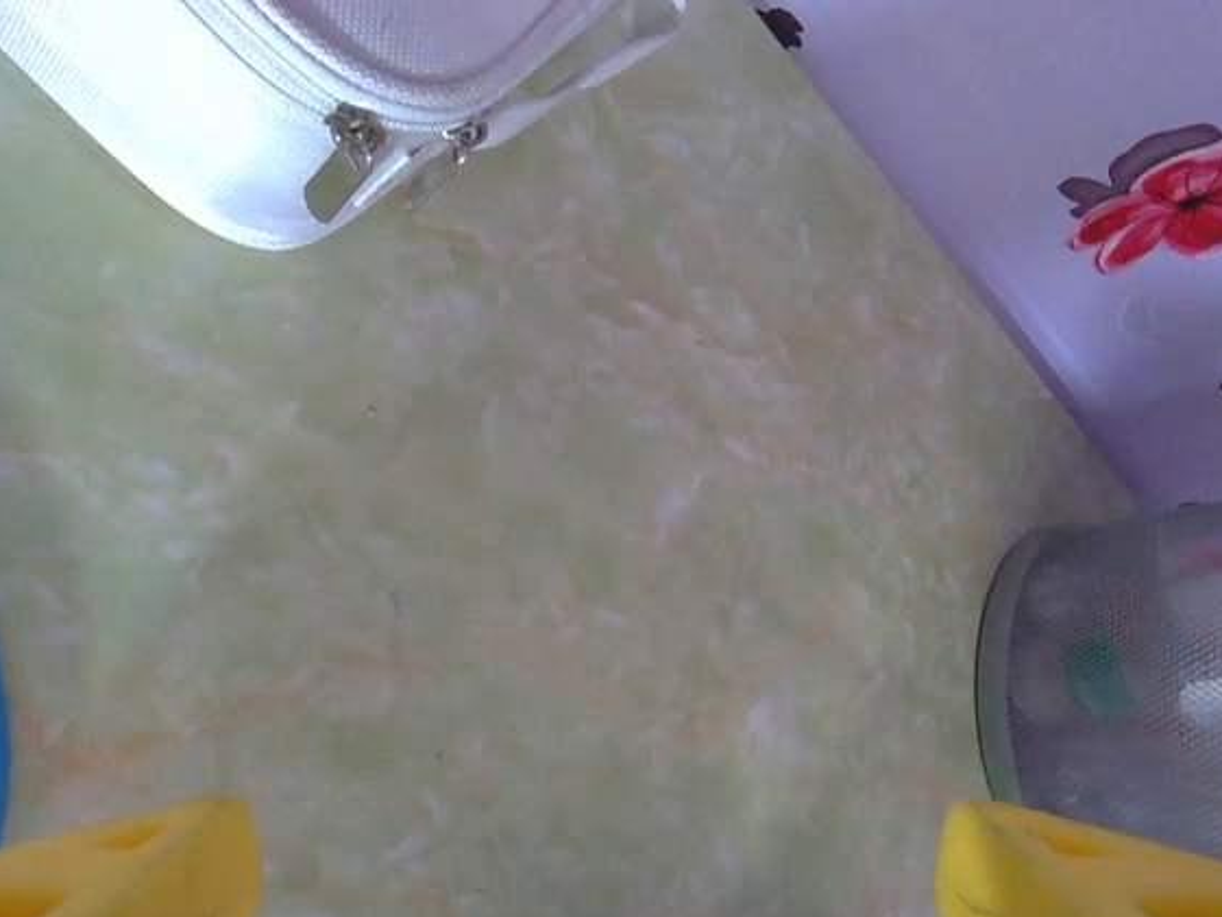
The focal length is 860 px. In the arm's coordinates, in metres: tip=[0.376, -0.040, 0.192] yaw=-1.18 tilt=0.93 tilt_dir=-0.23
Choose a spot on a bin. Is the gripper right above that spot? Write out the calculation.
Bin: at (1142, 665)
Going straight down, the gripper lands at: (202, 726)
Offset right in the picture ≈ 0.395 m
Offset up in the picture ≈ 0.027 m
Picture right, in the arm's axes = (cos(yaw), sin(yaw)) = (cos(-1.18), sin(-1.18)) = (0.381, -0.925)
Picture up, in the arm's axes = (-sin(yaw), cos(yaw)) = (0.925, 0.381)
Move = offset right × picture right + offset up × picture up = 0.395 × (0.381, -0.925) + 0.027 × (0.925, 0.381) = (0.175, -0.355) m
Goal = tip + move = (0.376, -0.040) + (0.175, -0.355) = (0.551, -0.395) m
Distance to move = √(0.175² + (-0.355)²) = 0.396 m
Lined up (within 0.02 m)? 0.396 ≥ 0.02, so no
